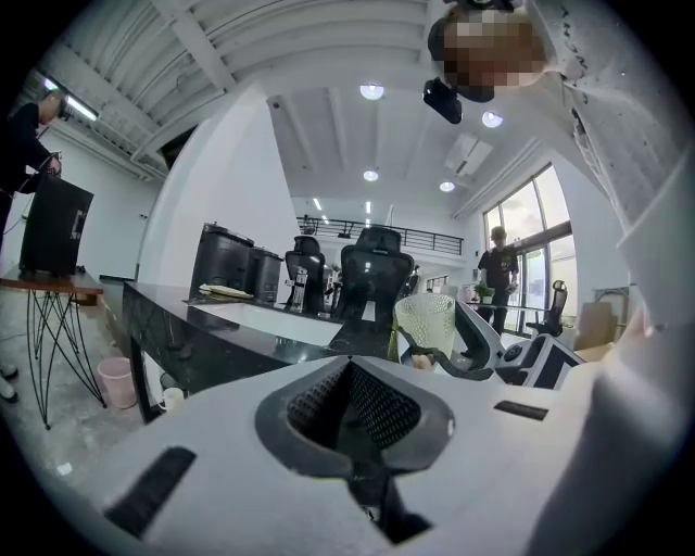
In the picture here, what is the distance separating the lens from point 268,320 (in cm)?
62.6

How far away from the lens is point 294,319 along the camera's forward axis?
603 millimetres

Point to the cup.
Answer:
(424,326)
